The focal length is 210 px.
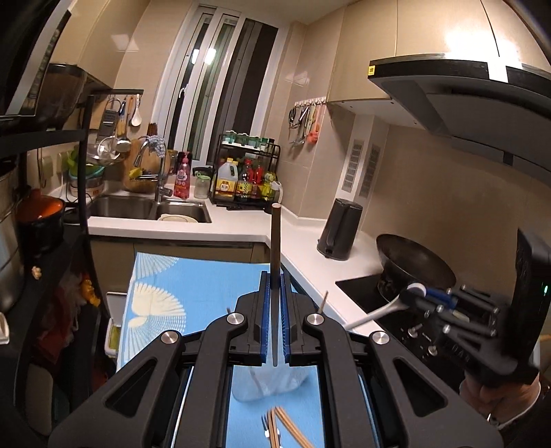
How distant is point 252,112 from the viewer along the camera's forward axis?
1338mm

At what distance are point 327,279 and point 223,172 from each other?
33.04 inches

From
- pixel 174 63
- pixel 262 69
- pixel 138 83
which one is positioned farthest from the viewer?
pixel 262 69

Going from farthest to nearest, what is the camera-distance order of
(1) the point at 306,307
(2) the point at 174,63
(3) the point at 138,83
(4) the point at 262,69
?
1. (4) the point at 262,69
2. (2) the point at 174,63
3. (3) the point at 138,83
4. (1) the point at 306,307

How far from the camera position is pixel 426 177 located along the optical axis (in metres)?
0.811

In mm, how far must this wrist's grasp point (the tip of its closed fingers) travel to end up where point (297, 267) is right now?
629

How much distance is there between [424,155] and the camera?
81.5cm

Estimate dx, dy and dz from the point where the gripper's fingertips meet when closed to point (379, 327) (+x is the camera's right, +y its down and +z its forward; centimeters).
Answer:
(29.3, 25.8, 36.8)

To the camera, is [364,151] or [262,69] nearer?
[364,151]

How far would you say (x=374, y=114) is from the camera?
92.3cm

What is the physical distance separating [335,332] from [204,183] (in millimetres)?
1324

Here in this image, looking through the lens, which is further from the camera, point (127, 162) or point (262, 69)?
point (262, 69)

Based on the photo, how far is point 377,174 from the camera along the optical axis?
1081 mm

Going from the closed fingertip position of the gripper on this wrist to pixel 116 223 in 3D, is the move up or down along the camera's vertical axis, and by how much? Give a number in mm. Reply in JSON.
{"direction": "up", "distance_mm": 38}

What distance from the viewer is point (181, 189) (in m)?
1.180

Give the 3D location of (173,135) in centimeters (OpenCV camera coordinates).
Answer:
(-68.3, -59.4, 120.2)

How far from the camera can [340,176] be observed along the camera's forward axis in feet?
3.792

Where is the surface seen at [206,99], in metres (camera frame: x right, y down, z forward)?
(-0.470, -0.840, 1.188)

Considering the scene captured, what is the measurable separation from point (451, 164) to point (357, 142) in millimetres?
523

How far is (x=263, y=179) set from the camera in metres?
1.352

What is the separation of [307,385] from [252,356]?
1.389 ft

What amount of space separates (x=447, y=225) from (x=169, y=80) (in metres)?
1.783

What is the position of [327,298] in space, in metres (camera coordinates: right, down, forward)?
(0.155, 0.222, 0.598)

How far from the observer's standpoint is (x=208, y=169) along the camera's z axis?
1329 millimetres

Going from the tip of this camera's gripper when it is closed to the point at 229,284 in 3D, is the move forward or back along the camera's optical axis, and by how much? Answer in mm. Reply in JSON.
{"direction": "forward", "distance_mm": 494}

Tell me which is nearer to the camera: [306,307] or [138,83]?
[306,307]

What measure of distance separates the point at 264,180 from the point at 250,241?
54.4 cm
